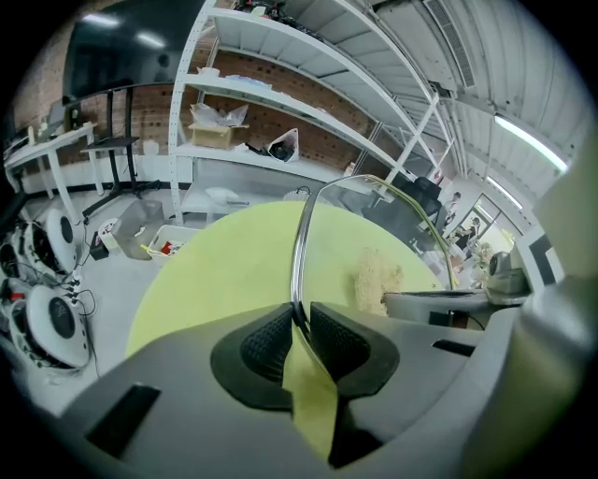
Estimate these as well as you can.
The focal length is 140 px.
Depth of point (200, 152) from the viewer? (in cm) about 68.5 centimetres
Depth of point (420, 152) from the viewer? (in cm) about 159.3 centimetres
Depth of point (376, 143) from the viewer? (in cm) about 175.7 centimetres
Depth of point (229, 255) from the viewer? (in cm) about 15.5 centimetres
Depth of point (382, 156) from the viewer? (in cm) about 118.6 centimetres
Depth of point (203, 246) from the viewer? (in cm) about 14.7 centimetres
